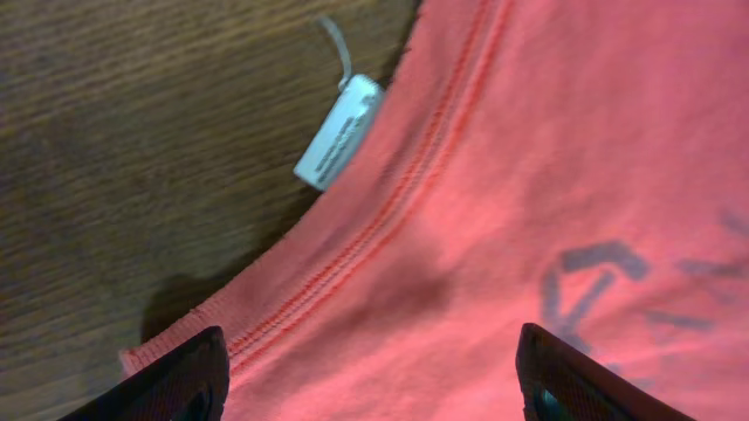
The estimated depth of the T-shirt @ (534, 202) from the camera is 5 inches.
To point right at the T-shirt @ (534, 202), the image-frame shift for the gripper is up.
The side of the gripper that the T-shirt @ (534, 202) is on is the right.
